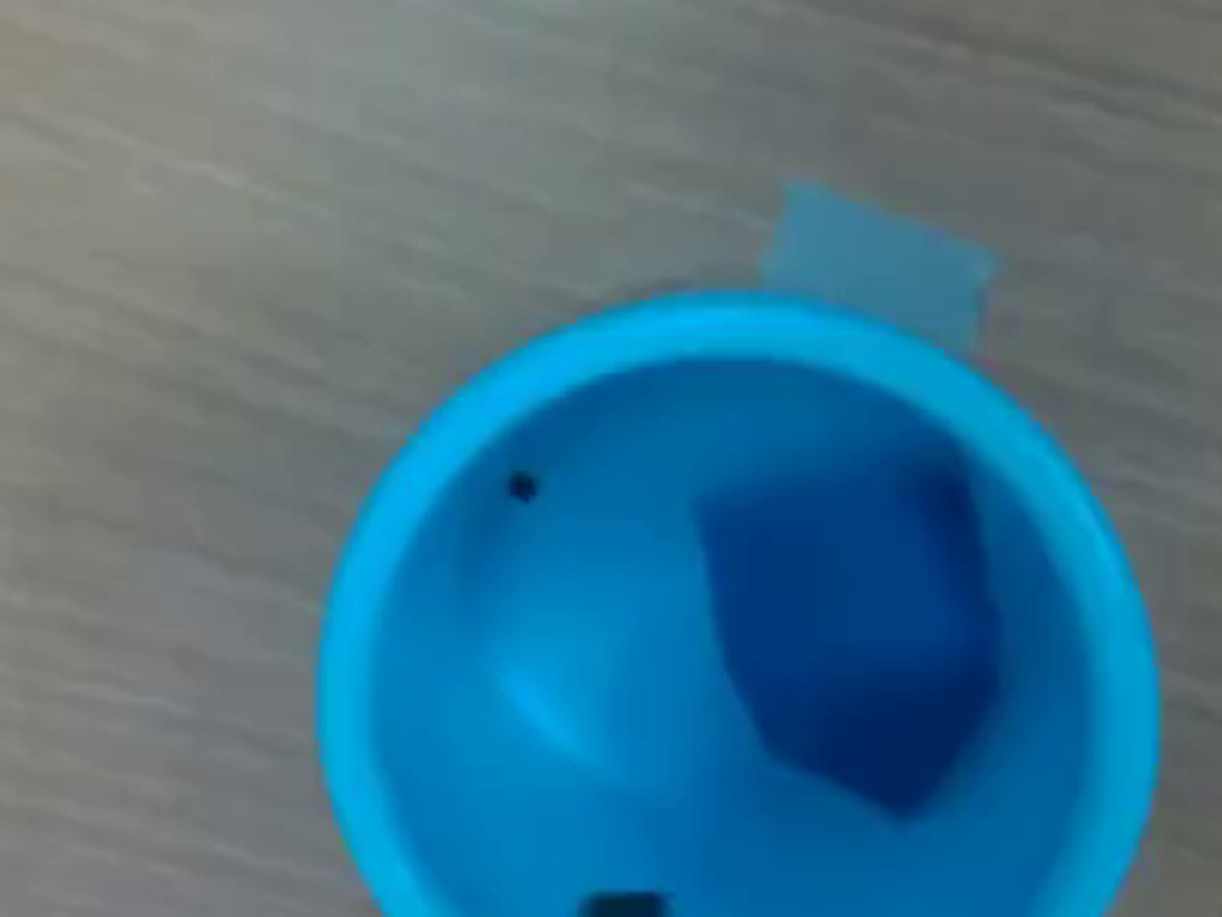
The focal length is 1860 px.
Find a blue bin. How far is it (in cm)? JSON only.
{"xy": [520, 839], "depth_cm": 26.2}
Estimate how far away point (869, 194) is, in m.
0.28
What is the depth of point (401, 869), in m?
0.23
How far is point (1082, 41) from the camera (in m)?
0.28
